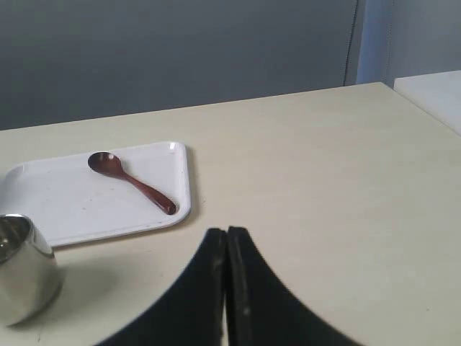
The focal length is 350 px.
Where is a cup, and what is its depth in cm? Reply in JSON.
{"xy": [22, 266], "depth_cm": 28.5}
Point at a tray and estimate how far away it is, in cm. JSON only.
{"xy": [57, 202], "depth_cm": 45.1}
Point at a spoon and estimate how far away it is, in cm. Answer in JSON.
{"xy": [132, 183], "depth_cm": 46.7}
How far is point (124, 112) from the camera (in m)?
0.919
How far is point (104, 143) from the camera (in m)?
0.580
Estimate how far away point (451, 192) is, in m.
0.404
